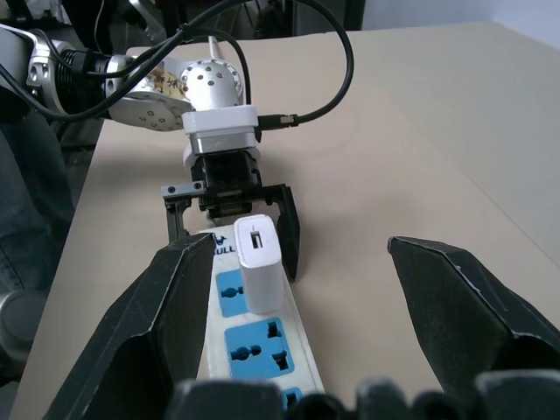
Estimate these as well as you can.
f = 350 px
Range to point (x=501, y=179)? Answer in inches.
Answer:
14.5 in.
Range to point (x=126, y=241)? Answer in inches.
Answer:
11.9 in.
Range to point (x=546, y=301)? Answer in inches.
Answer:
10.3 in.
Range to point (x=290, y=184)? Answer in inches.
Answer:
13.9 in.
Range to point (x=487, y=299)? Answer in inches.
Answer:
2.5 in.
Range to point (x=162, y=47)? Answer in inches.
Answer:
9.1 in.
